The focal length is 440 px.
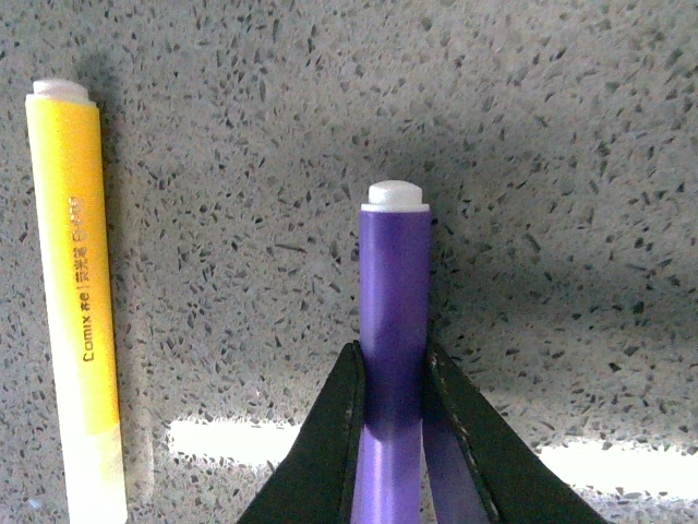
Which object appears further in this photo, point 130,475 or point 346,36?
point 130,475

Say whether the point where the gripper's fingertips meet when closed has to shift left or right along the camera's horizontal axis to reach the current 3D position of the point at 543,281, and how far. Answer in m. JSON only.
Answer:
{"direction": "right", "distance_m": 0.034}

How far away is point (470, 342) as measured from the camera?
0.334 feet

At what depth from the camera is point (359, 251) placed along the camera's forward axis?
0.314 feet

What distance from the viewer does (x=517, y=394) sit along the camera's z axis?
3.94 inches

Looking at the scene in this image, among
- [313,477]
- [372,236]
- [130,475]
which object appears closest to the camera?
[313,477]

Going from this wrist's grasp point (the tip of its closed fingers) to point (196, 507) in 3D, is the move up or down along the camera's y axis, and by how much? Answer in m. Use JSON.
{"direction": "down", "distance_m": 0.051}

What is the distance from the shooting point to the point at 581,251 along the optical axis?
3.59 inches

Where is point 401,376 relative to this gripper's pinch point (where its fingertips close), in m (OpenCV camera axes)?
(0.002, 0.001, -0.009)

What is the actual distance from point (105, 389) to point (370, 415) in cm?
8.1

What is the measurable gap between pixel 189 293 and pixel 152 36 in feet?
0.22

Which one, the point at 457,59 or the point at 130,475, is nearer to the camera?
the point at 457,59

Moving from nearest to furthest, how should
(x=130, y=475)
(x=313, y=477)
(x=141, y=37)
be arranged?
(x=313, y=477), (x=141, y=37), (x=130, y=475)

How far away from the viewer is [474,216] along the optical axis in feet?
0.32

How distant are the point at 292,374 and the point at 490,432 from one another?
0.192ft

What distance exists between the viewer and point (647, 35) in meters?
0.08

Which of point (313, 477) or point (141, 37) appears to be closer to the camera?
point (313, 477)

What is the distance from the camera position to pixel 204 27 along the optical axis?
10.5 centimetres

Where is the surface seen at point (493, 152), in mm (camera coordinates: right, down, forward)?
(31, -25, 92)

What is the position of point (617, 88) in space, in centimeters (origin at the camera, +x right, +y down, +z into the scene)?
(5.3, -3.5, 8.4)

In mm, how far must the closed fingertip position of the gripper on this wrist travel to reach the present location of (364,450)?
21

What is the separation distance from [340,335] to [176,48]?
0.272 ft

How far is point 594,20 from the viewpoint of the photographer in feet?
0.28

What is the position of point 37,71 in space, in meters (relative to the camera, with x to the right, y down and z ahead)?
(-0.087, -0.055, 0.121)

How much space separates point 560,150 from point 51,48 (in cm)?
13.3

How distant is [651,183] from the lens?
0.280 feet

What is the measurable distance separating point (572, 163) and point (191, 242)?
3.68 inches
